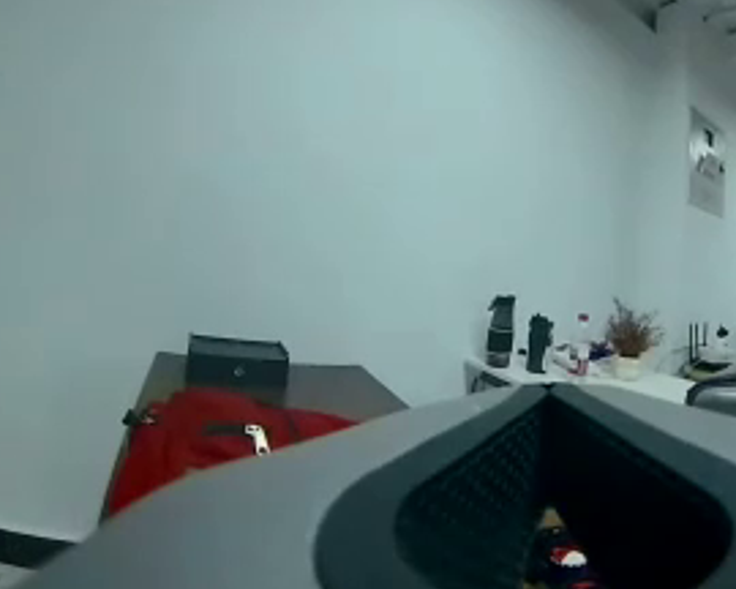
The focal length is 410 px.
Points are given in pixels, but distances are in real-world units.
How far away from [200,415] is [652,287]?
201.0 cm

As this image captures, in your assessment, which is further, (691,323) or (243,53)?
(691,323)

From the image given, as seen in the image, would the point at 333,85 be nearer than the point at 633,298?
Yes

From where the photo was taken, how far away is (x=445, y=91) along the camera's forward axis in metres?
1.362

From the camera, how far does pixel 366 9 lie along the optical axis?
1.225 meters

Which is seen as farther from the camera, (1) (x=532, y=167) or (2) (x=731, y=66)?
(2) (x=731, y=66)

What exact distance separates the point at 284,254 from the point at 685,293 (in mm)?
1866

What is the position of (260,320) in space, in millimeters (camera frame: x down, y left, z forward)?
(78, 314, 1292)

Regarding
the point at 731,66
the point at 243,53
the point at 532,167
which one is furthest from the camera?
the point at 731,66

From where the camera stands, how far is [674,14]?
5.159 ft

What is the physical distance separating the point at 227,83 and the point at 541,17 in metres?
1.346

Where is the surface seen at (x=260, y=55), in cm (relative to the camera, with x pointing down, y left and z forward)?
(-68.4, 36.7, 116.3)

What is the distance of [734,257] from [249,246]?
8.628 ft

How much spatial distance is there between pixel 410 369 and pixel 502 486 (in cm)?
139.4

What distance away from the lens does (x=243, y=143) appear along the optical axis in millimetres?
1200

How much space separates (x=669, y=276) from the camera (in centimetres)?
167.2

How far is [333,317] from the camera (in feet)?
4.458

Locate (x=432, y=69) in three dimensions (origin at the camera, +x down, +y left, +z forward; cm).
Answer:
(-79.7, -18.7, 133.2)

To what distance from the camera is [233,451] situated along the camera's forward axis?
0.514 metres

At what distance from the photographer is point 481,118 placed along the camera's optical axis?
4.667 feet

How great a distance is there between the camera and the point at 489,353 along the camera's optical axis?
1414 millimetres

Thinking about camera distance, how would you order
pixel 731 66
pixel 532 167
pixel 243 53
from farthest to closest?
pixel 731 66 > pixel 532 167 > pixel 243 53

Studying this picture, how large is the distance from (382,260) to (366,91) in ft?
1.837
